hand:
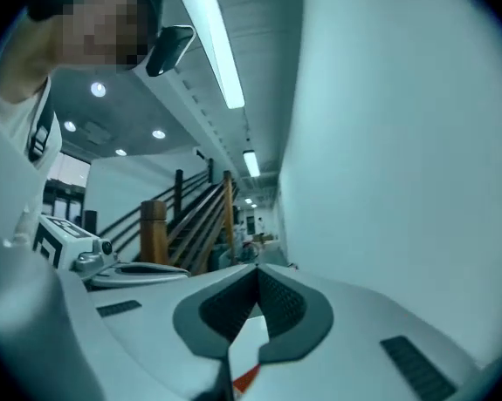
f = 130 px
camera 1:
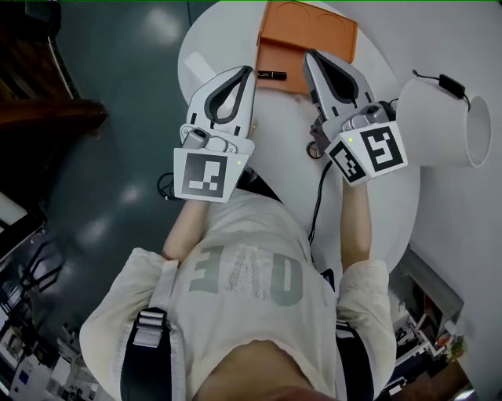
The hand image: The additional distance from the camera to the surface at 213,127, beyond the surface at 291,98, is 0.77 m.
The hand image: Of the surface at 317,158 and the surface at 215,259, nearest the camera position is the surface at 317,158.
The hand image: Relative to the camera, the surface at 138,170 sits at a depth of 2.23 m.
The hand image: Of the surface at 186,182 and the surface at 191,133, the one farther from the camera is the surface at 186,182.
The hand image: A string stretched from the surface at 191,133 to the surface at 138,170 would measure 1.60 m.
